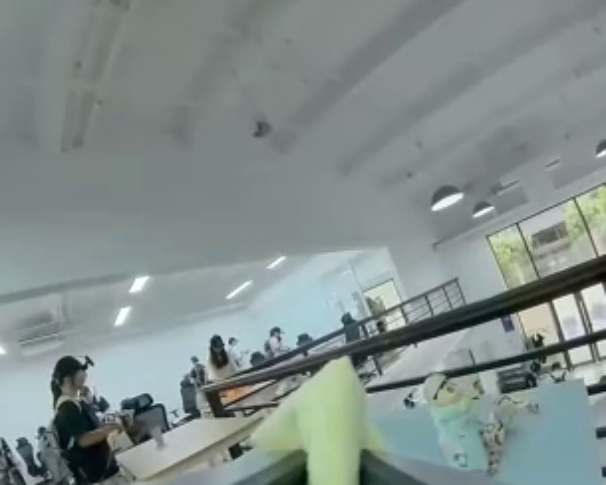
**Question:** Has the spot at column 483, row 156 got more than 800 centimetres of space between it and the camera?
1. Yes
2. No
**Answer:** 2

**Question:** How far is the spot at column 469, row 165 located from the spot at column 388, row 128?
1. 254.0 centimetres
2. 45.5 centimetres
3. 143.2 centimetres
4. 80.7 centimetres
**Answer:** 1

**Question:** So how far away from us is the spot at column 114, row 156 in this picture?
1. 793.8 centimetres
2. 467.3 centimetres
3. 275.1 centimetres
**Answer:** 3

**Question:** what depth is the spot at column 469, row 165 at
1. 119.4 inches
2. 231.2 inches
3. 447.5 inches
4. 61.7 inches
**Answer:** 2

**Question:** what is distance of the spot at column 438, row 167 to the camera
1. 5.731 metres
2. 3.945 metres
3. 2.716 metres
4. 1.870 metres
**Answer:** 1

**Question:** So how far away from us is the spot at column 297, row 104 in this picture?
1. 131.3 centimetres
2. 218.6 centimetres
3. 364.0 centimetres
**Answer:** 3

